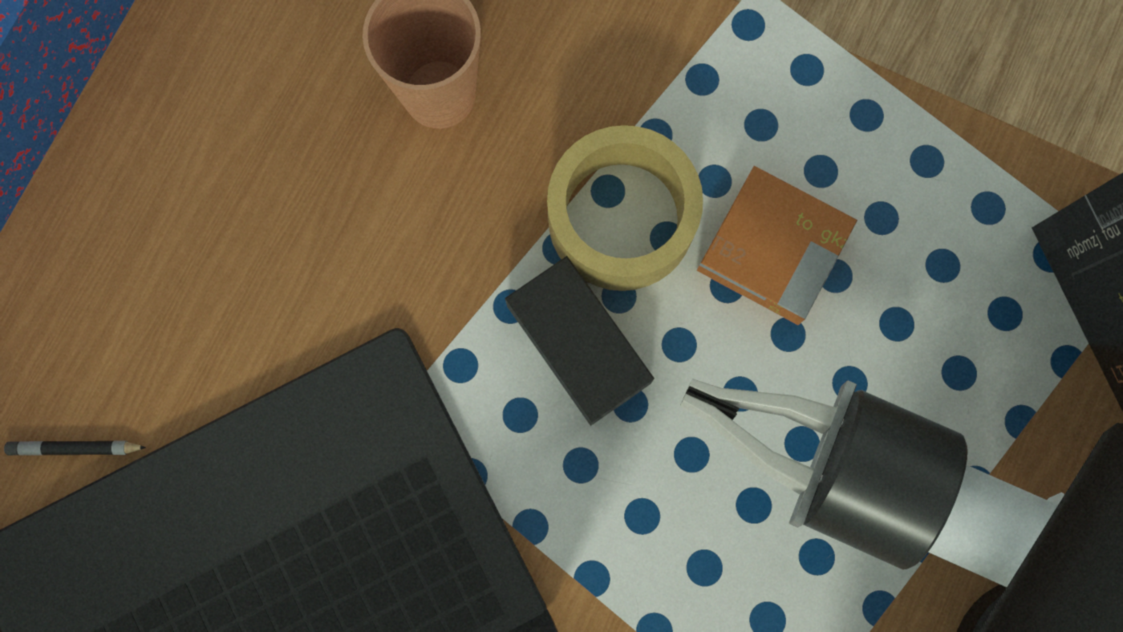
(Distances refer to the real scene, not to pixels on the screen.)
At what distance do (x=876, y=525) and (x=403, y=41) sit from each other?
0.424 m

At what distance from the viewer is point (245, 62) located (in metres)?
0.815

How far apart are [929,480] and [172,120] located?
0.547 m

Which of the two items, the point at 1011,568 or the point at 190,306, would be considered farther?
the point at 190,306

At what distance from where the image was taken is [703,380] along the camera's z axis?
0.778 metres

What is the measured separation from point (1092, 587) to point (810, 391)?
39.4 cm

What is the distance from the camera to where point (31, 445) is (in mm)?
763

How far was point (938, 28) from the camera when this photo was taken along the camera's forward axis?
149.5cm

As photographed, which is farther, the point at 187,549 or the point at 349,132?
the point at 349,132

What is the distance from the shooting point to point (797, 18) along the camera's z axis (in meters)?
0.819

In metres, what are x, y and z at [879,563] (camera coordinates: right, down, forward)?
(0.206, 0.160, 0.758)

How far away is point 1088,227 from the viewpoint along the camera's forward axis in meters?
0.722

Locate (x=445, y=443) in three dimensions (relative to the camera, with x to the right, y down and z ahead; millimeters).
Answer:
(-75, 82, 760)

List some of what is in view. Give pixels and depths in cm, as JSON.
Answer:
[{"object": "cup", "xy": [426, 55], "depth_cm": 80.0}, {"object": "pen", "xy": [70, 447], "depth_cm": 76.3}]

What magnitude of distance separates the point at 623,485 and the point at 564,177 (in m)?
0.204

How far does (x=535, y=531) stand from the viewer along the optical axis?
0.762 metres

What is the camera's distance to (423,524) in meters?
0.751

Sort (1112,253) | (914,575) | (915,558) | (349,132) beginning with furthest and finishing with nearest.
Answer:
(349,132) > (914,575) > (1112,253) > (915,558)
